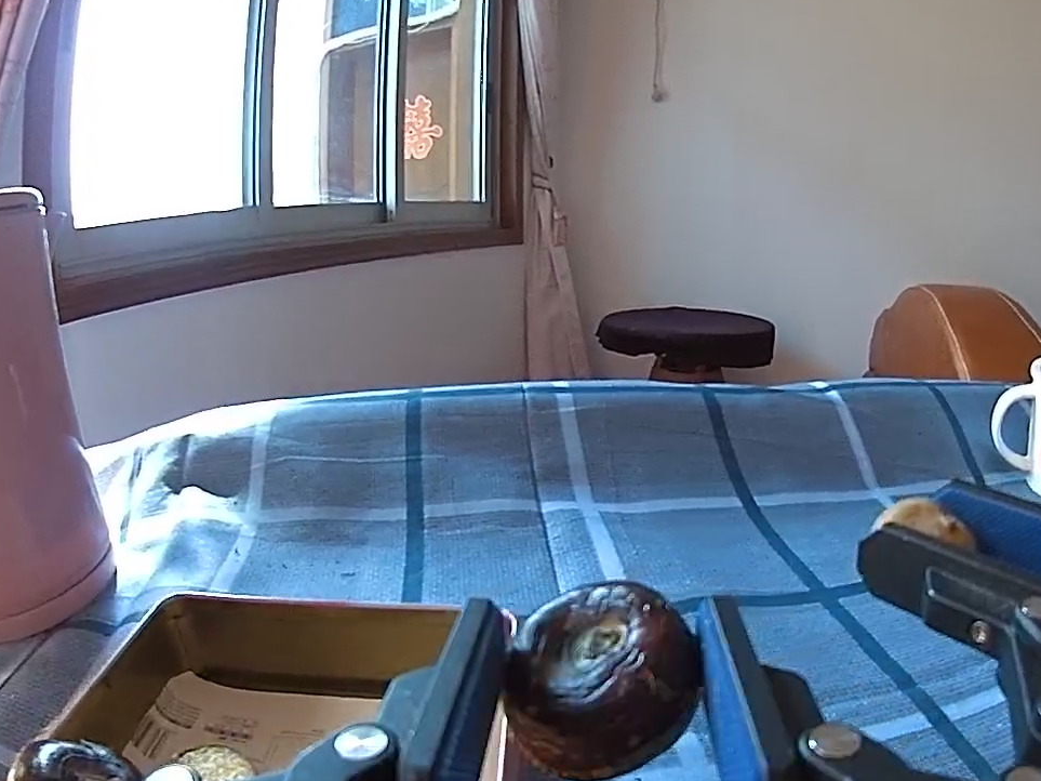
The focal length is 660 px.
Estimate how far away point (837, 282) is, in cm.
239.2
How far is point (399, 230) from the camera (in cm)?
176.3
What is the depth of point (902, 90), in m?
2.061
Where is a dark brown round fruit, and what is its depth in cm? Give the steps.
Pixel: (602, 673)
Endpoints: (510, 726), (693, 635)
Size in pixels = √((693 − 510)² + (726 − 635)²) = 204 px
True size ≈ 3.7 cm
Distance = focal length × true size ÷ size in pixels = 660 × 3.7 ÷ 204 = 12.0 cm
